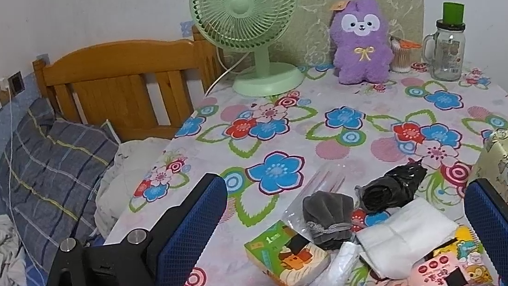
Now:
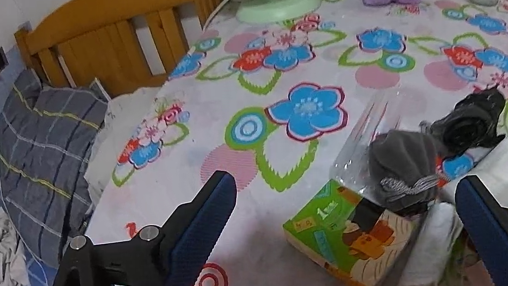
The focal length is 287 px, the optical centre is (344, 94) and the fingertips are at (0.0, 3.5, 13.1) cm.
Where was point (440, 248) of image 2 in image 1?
[341, 270]
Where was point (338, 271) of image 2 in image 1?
[273, 275]
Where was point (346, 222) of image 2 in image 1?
[283, 247]
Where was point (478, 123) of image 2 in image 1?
[384, 190]
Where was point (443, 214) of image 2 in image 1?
[347, 249]
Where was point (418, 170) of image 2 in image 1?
[333, 219]
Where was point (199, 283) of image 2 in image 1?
[186, 279]
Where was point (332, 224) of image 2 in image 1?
[273, 246]
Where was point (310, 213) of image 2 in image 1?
[262, 239]
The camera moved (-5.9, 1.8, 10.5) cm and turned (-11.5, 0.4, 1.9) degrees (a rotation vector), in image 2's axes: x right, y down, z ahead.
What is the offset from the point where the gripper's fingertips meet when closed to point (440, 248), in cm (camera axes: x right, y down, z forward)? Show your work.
Same point in image 1: (341, 270)
Lens distortion: too large to triangulate
Depth ≈ 15.6 cm
Right of the camera ≈ 6.2 cm
Down from the camera ≈ 9.8 cm
From the fingertips = (right, down, depth) - fingertips = (6.2, 9.8, 15.6) - (0.0, 3.5, 13.1) = (6.2, 6.3, 2.5) cm
If I closed now, would that point be between the fingertips? no
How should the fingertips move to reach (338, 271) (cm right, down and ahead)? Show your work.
Same point in image 1: (273, 275)
Lens distortion: too large to triangulate
Depth ≈ 14.8 cm
Right of the camera ≈ -0.4 cm
Down from the camera ≈ 10.6 cm
From the fingertips = (right, down, depth) - fingertips = (-0.4, 10.6, 14.8) - (0.0, 3.5, 13.1) = (-0.4, 7.1, 1.7) cm
If I closed now, would that point be between the fingertips? no
